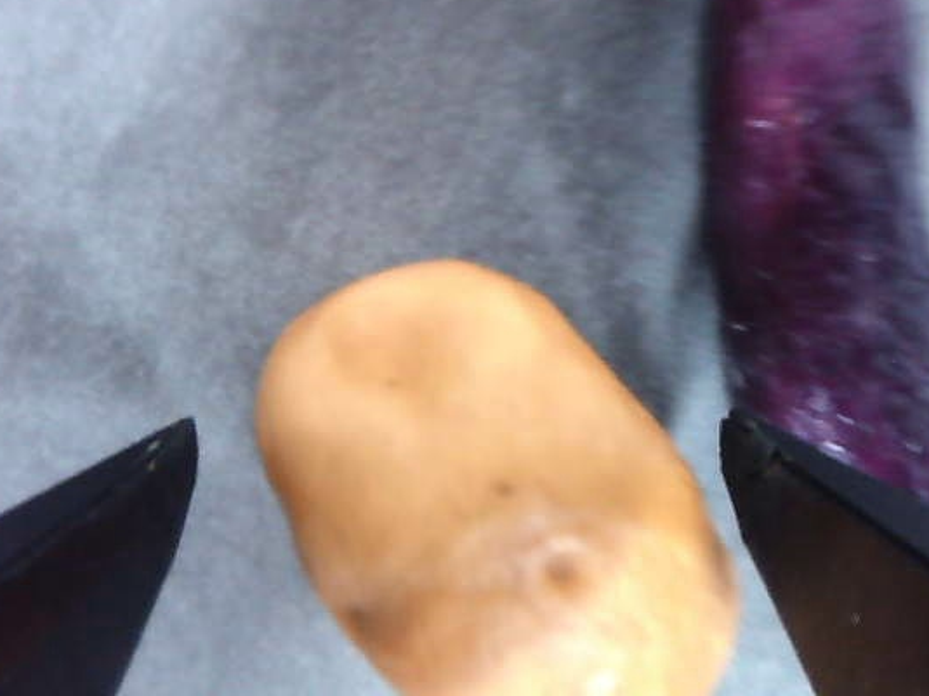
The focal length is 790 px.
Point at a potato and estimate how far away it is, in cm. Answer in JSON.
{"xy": [504, 531], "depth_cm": 10.7}
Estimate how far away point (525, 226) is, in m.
0.159
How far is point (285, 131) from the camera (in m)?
0.142
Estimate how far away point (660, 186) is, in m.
0.167
